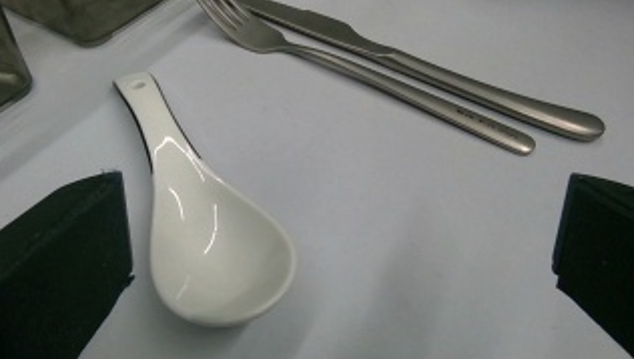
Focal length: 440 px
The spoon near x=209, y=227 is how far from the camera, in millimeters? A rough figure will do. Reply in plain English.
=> About 158 millimeters from the camera.
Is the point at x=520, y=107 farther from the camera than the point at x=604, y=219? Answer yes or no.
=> Yes.
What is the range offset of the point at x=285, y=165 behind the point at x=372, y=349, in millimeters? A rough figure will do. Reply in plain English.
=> Roughly 41 millimeters.
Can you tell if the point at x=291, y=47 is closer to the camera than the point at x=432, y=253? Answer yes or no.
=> No.
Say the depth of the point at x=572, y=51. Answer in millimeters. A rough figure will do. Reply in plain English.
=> It's 259 millimeters away.
